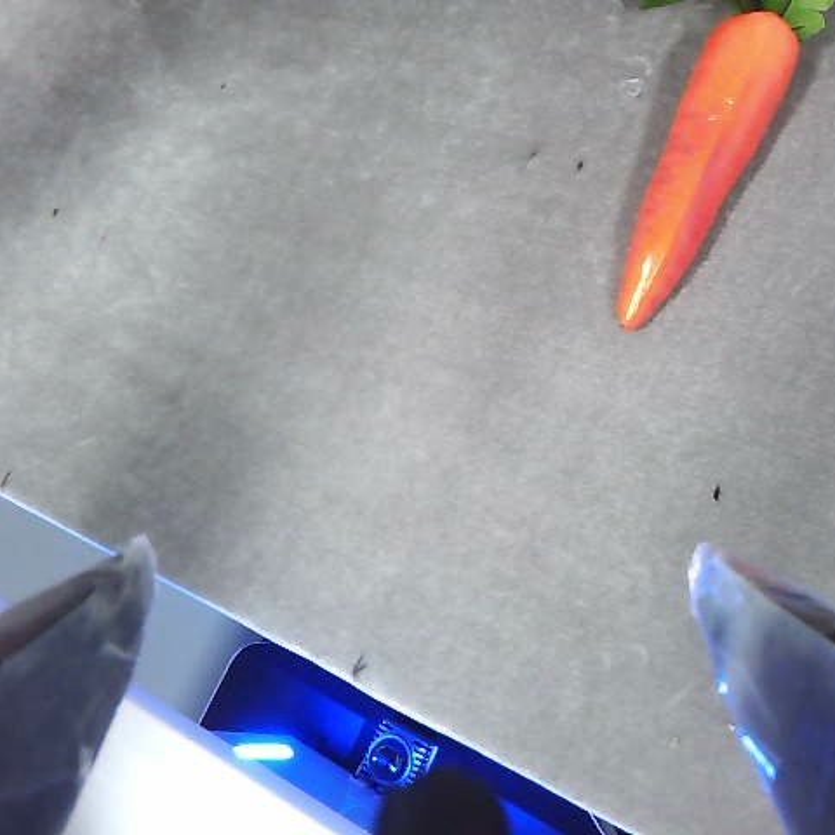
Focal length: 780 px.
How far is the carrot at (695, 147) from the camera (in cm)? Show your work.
Physical span ≈ 3.5 cm
Opposite edges: (668, 133), (743, 172)
Span in the image = sqrt((743 - 668)^2 + (172 - 133)^2) = 85 px
Distance from the camera = focal length * physical span / span in the image = 780 * 3.5 / 85 = 32.1 cm
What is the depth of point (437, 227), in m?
0.38
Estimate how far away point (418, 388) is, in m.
0.36
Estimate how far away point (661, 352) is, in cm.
33.4
